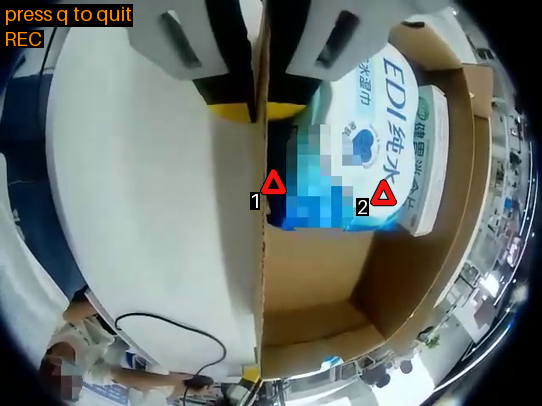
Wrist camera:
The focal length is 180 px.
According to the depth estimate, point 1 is 4 in from the camera.
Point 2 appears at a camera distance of 3 in.
